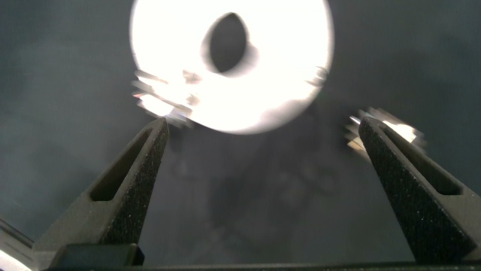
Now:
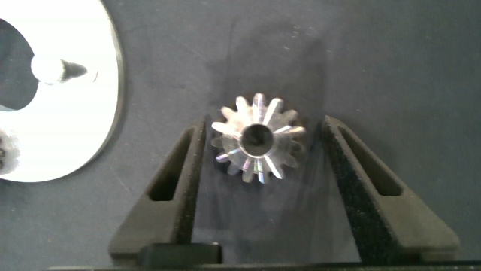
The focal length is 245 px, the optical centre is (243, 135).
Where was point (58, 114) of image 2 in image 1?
[255, 88]
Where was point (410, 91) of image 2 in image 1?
[458, 137]
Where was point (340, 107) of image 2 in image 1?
[420, 135]
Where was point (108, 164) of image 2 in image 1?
[266, 129]
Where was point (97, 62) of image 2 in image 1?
[299, 65]
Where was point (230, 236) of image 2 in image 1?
[324, 195]
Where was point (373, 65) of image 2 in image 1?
[446, 118]
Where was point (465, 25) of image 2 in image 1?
out of view
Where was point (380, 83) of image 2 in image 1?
[446, 128]
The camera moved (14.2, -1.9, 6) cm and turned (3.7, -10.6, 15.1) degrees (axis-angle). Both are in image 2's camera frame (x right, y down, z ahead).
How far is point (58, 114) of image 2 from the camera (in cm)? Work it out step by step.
Match in image 1: (255, 88)
Lens distortion: small
With the camera's turn undone = (255, 88) rotated by (-3.7, 10.6, -15.1) degrees = (290, 96)
Parallax in x = 290 - 58 = 232 px
Pixels from centre = 290 - 243 = 47 px
Depth = (focal length * move right - pixels from centre * move ahead) / parallax = (245 * 14.2 - 47 * 6) / 232 = (3479 - 282) / 232 = 3197 / 232 = 13.8 cm
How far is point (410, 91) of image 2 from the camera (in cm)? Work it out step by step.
Match in image 1: (458, 137)
Lens distortion: small
With the camera's turn undone = (458, 137) rotated by (-3.7, 10.6, -15.1) degrees = (546, 80)
Parallax in x = 546 - 410 = 136 px
Pixels from centre = 546 - 243 = 303 px
Depth = (focal length * move right - pixels from centre * move ahead) / parallax = (245 * 14.2 - 303 * 6) / 136 = (3479 - 1818) / 136 = 1661 / 136 = 12.2 cm
